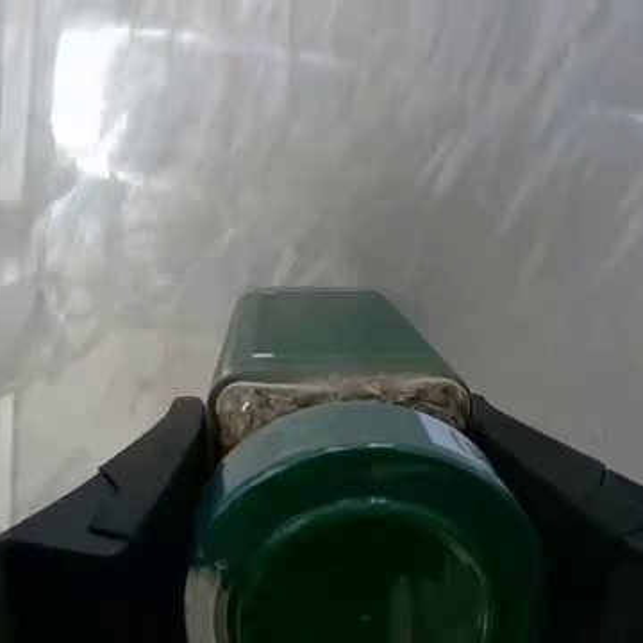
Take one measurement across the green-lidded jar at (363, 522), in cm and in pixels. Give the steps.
Real span ≈ 3.7 cm
Endpoints: (199, 522), (527, 522)
Span in the image = 527 - 199 = 328 px
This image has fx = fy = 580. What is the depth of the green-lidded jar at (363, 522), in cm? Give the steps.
Distance = focal length * real span / span in the image = 580 * 3.7 / 328 = 6.5 cm
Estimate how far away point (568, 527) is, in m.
0.07
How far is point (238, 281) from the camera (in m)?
0.17
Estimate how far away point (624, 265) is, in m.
0.17
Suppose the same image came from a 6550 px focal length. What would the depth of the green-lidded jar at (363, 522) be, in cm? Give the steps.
Distance = focal length * real span / span in the image = 6550 * 3.7 / 328 = 73.9 cm
